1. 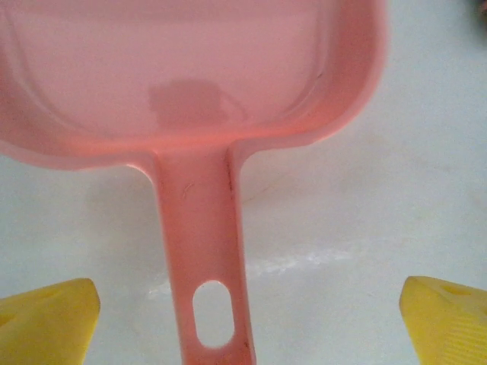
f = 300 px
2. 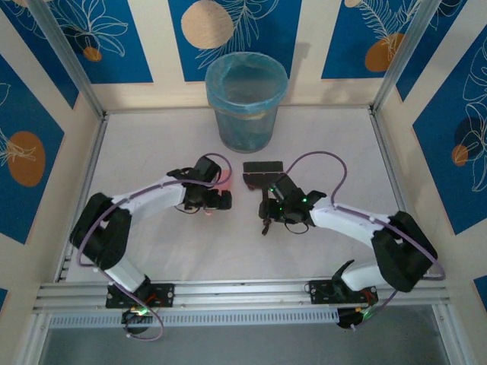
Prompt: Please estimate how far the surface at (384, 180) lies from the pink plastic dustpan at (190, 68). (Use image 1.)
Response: ~10.1 centimeters

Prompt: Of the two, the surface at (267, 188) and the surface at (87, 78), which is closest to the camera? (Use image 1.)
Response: The surface at (87, 78), I think.

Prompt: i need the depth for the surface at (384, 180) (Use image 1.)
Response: That's 14.2 centimeters.

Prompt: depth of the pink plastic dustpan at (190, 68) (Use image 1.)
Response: I'd say 11.7 centimeters.

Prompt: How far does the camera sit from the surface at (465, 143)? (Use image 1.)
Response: Roughly 14.6 centimeters.

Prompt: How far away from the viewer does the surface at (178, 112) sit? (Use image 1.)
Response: About 11.9 centimeters from the camera.

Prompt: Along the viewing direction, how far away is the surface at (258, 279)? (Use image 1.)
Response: Roughly 13.9 centimeters from the viewpoint.

